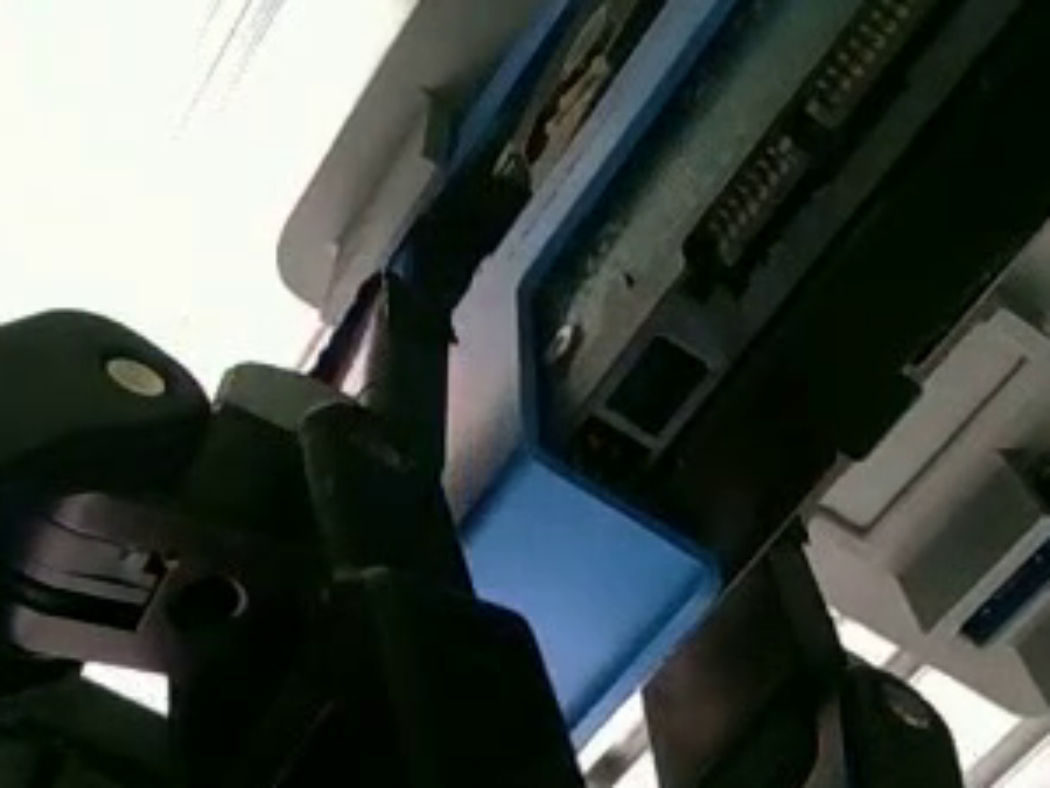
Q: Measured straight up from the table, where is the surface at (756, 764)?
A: 16.8 centimetres
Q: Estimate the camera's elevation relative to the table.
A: 26.4 centimetres
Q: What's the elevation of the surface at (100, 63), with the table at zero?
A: 0.0 centimetres
